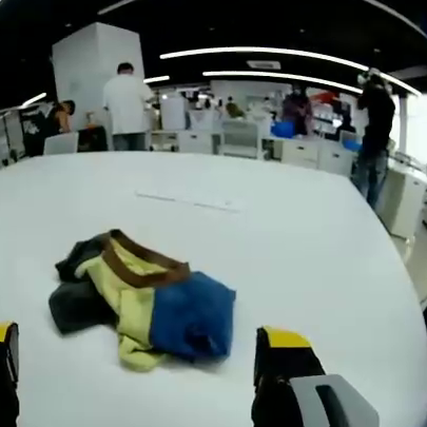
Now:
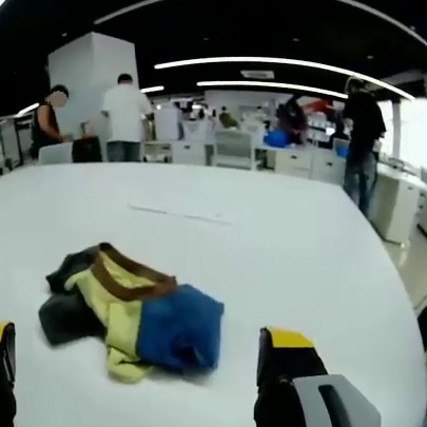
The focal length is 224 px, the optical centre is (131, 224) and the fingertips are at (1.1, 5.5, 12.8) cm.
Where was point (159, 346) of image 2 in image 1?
[172, 334]
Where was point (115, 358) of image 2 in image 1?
[127, 347]
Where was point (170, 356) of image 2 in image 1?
[183, 344]
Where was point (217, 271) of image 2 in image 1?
[228, 258]
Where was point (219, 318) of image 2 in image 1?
[232, 306]
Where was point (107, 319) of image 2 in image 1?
[118, 307]
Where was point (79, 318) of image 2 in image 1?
[90, 306]
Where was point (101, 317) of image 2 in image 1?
[113, 305]
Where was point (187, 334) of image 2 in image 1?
[200, 322]
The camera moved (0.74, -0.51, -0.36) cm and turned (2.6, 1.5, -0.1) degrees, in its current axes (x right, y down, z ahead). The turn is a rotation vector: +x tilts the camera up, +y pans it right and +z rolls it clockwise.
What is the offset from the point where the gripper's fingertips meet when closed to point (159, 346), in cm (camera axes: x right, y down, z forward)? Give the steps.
Match in image 1: (172, 334)
Lens distortion: too large to triangulate
Depth ≈ 20.1 cm
Right of the camera ≈ 2.9 cm
Down from the camera ≈ 12.3 cm
Offset = (right, down, depth) − fingertips = (2.9, 12.3, 20.1) − (1.1, 5.5, 12.8) = (1.8, 6.8, 7.3) cm
Between the fingers? no
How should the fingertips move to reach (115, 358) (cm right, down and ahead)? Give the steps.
Match in image 1: (127, 347)
Lens distortion: too large to triangulate
Depth ≈ 20.9 cm
Right of the camera ≈ -1.7 cm
Down from the camera ≈ 14.5 cm
Offset = (right, down, depth) − fingertips = (-1.7, 14.5, 20.9) − (1.1, 5.5, 12.8) = (-2.8, 9.0, 8.1) cm
Between the fingers? no
